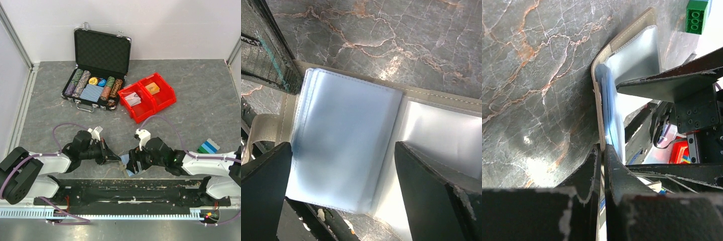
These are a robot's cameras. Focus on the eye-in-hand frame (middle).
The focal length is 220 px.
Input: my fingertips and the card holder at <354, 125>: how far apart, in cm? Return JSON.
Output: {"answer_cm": 1.7}
